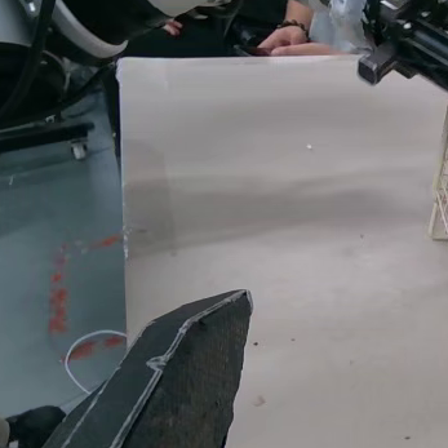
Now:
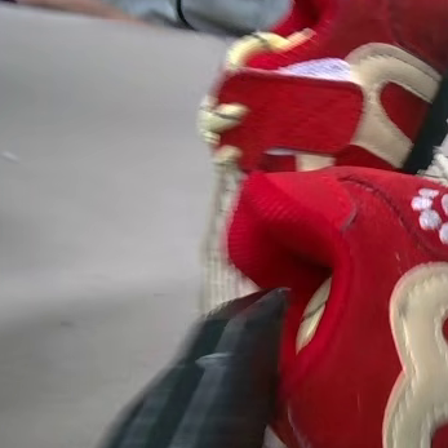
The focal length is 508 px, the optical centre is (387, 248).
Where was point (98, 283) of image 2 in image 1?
[388, 208]
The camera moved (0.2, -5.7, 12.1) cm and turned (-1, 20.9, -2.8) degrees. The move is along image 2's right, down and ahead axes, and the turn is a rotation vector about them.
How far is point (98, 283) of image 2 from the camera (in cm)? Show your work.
Same point in image 1: (388, 208)
Lens distortion: small
With the camera's turn undone = (388, 208) rotated by (1, -20.9, 2.8) degrees = (196, 191)
Shift in x = 196 - 98 = 98 px
Pixels from centre = 196 - 387 = -191 px
Depth = (focal length * move right - pixels from centre * move ahead) / shift = (508 * 0.2 - (-191) * 12.1) / 98 = (101.6 - (-2311.1)) / 98 = 2412.7 / 98 = 24.6 cm
